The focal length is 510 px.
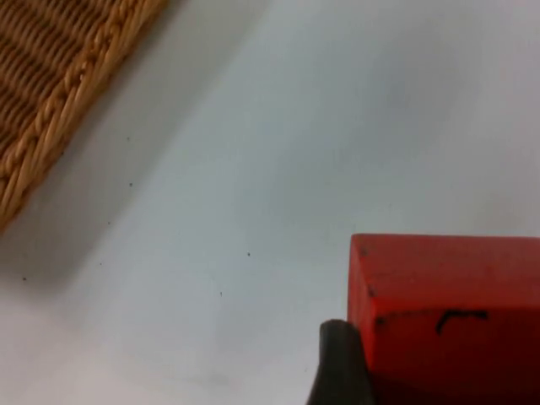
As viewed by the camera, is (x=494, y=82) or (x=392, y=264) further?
(x=494, y=82)

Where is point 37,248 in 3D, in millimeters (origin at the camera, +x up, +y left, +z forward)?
(-20, 149, 334)

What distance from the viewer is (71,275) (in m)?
0.331

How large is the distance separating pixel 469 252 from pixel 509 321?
1.08 inches

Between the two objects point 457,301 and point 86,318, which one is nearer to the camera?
point 457,301

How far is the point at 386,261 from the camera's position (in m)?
0.115

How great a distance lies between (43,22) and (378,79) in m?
0.215

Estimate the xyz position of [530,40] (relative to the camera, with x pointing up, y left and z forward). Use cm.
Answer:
(10.6, -15.7, 31.1)

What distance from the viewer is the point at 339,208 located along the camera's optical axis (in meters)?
0.316

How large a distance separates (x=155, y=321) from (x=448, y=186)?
7.80 inches

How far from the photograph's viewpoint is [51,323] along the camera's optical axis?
13.01 inches

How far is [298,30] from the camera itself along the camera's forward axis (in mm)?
325

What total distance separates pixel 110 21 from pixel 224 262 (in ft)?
0.494

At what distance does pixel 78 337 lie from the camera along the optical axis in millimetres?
328

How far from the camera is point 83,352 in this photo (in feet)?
1.074

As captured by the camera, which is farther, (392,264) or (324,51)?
(324,51)

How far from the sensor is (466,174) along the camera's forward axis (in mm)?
310

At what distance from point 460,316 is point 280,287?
22.6 centimetres

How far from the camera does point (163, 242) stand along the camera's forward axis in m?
0.326

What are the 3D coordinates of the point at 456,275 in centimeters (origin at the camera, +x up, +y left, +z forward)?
(-1.2, -3.8, 10.5)

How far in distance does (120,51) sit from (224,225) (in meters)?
0.117
